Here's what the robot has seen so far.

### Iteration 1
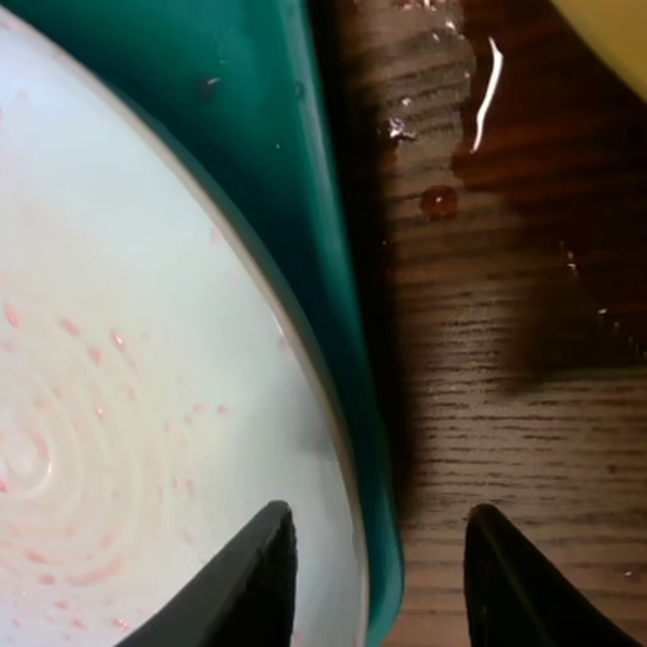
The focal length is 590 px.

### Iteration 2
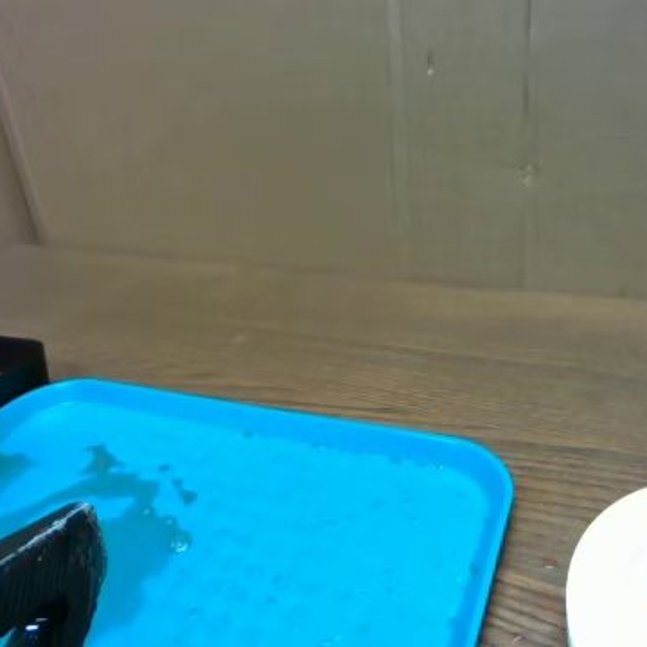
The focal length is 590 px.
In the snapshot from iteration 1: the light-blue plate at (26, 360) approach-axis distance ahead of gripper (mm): 32
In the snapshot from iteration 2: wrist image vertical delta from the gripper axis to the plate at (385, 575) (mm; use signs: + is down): 179
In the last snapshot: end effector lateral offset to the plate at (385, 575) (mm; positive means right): 2
